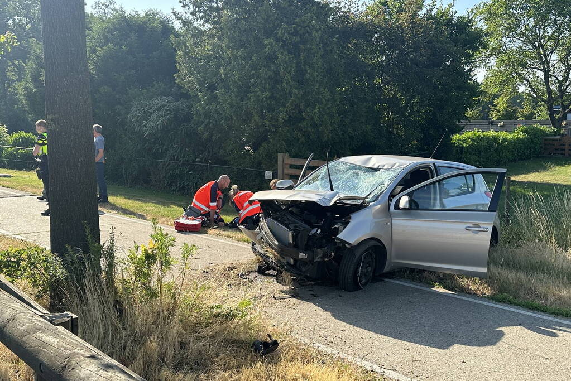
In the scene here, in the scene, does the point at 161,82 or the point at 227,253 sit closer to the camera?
the point at 227,253

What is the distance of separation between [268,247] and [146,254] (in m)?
2.34

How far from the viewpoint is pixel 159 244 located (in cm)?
479

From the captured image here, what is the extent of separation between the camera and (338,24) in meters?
17.1

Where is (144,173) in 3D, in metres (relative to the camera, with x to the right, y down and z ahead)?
(-5.30, -0.65, 20.22)

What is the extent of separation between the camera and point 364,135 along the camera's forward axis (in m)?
17.4

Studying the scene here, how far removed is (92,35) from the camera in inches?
878

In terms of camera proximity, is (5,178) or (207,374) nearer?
(207,374)

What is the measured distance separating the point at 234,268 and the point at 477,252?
3.26 metres

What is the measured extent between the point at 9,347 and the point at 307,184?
5266 millimetres

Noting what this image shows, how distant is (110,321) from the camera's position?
4508 millimetres

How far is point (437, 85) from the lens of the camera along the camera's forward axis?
18531mm

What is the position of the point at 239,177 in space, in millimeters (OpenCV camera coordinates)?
(-1427, -395, 16578)

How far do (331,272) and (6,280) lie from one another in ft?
12.5

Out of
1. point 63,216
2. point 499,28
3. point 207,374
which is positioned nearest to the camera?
point 207,374

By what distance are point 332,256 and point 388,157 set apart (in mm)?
2204

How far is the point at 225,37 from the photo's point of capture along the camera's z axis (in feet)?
51.1

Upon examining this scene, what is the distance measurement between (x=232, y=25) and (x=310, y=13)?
7.41 ft

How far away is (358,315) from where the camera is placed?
5.99 m

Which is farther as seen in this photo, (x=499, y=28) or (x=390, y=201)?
(x=499, y=28)

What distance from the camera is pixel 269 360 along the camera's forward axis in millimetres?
4484

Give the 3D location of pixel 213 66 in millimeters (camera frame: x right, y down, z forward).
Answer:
(-2142, -3686, 16016)

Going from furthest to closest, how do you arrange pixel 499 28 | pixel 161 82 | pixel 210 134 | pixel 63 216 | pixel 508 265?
pixel 499 28 → pixel 161 82 → pixel 210 134 → pixel 508 265 → pixel 63 216
